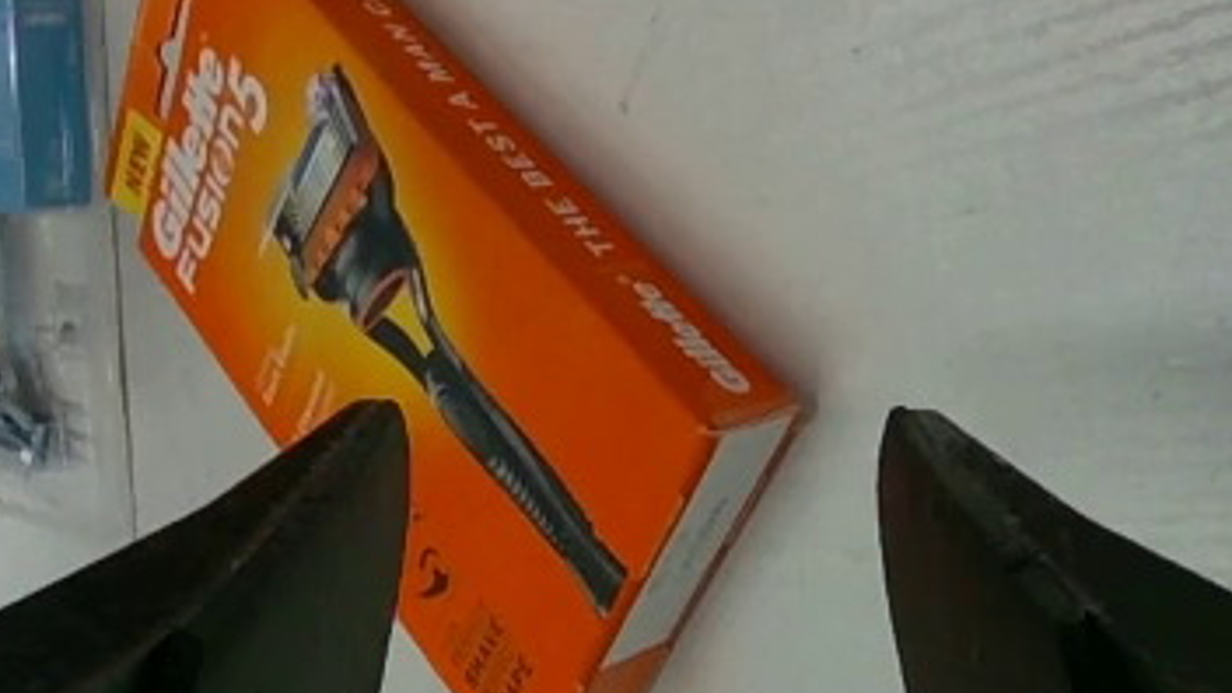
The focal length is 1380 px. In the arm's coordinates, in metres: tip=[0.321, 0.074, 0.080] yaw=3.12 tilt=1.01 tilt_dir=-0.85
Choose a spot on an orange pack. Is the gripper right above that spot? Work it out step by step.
Orange pack: at (358, 225)
Spot straight below the gripper: (1009, 297)
Error right in the picture ≈ -0.132 m
Error up in the picture ≈ -0.005 m (measured parallel to the ground, though from here the point appears above the landing spot)
Picture right, in the arm's axes = (cos(yaw), sin(yaw)) = (cos(3.12), sin(3.12)) = (-1.000, 0.022)
Picture up, in the arm's axes = (-sin(yaw), cos(yaw)) = (-0.022, -1.000)
Move = error right × picture right + error up × picture up = -0.132 × (-1.000, 0.022) + (-0.005) × (-0.022, -1.000) = (0.132, 0.002) m
Target = tip + move = (0.321, 0.074) + (0.132, 0.002) = (0.453, 0.076) m
Length of the move = √(0.132² + 0.002²) = 0.132 m
Lined up (within 0.02 m)? 0.132 ≥ 0.02, so no
